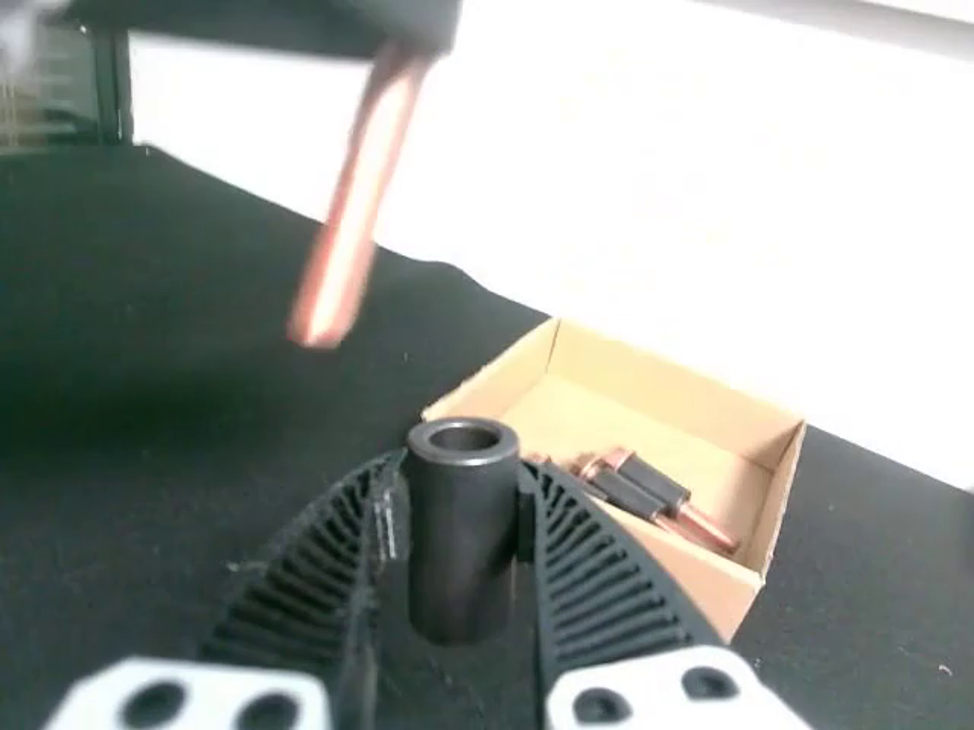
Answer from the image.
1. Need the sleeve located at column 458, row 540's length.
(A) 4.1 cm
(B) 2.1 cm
A
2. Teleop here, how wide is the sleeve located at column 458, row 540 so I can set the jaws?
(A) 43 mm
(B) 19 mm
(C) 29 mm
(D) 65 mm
B
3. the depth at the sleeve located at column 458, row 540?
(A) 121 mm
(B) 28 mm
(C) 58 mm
A
